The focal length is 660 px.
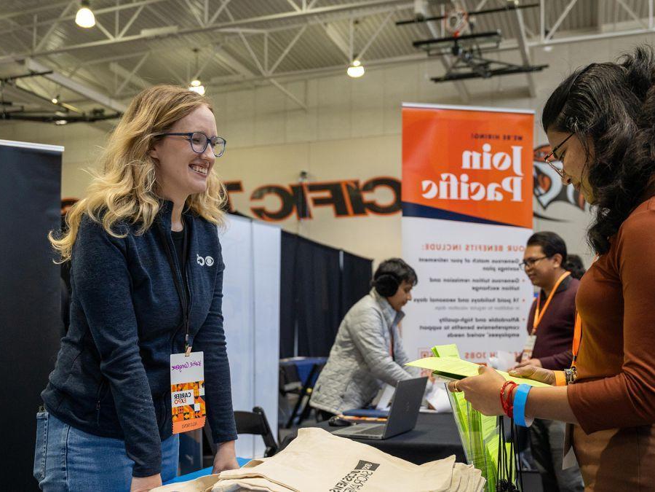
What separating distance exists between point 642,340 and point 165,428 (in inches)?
34.9

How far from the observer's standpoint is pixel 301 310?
739 centimetres

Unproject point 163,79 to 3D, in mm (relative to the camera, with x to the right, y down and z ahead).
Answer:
(-3325, -3384, 13494)

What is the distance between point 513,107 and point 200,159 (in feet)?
38.9

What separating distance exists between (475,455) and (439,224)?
2.52 meters

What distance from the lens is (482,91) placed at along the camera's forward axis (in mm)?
12388

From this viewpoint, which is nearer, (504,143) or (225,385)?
(225,385)

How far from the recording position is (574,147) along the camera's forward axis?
1.08 metres

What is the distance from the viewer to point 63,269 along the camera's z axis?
338 cm

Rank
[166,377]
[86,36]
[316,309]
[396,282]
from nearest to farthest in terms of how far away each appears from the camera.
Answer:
1. [166,377]
2. [396,282]
3. [316,309]
4. [86,36]

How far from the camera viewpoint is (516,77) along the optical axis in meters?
12.3

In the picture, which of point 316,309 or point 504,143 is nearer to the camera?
point 504,143

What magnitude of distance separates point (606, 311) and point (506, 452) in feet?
1.61

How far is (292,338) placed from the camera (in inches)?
280

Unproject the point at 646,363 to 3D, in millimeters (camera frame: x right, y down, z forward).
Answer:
(447, 164, 907)

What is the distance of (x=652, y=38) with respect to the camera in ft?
35.5

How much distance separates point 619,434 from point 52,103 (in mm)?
12562

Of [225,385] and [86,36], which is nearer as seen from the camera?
[225,385]

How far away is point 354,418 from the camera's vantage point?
2.52 m

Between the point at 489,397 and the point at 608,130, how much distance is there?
1.53 feet

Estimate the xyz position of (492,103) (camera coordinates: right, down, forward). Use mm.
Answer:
(3112, -2678, 12319)

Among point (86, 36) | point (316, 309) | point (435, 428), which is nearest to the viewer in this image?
point (435, 428)

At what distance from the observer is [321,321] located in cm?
801
